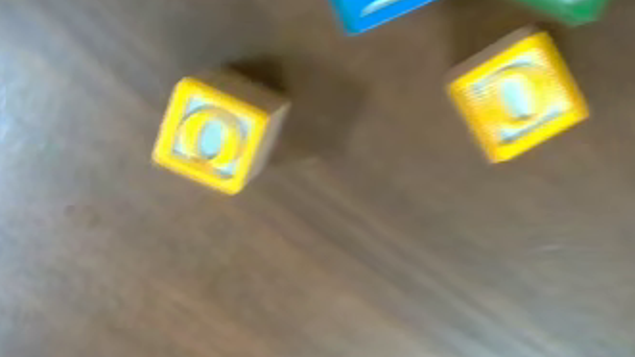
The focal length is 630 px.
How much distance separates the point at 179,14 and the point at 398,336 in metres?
0.148

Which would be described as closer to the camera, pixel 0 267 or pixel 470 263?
pixel 470 263

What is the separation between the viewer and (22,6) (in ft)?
0.787

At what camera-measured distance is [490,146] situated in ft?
0.621

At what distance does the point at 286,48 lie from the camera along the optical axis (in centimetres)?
22.4

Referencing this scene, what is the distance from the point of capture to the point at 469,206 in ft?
0.747

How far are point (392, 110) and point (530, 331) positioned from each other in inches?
4.08

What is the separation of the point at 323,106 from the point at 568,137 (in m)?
0.089

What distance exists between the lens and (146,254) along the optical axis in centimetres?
26.2

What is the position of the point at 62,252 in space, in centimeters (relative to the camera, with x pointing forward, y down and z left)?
(27.0, 3.0, 10.3)

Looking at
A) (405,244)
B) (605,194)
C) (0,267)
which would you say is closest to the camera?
(605,194)

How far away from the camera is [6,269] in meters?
0.278

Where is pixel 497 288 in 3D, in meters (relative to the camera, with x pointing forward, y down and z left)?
(0.235, 0.043, -0.070)

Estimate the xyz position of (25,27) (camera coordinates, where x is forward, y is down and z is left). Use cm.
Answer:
(24.2, -5.5, 10.4)

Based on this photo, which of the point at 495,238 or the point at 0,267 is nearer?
the point at 495,238

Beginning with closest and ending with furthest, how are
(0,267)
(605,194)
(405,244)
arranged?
(605,194) < (405,244) < (0,267)

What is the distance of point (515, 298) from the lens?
23.5 cm

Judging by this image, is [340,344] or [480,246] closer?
[480,246]

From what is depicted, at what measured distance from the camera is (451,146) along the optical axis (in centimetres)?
22.2

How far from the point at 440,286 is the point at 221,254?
3.45 inches

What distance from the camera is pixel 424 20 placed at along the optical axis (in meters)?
0.211

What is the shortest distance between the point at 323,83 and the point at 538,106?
0.078 metres

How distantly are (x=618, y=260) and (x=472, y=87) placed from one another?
0.096 meters
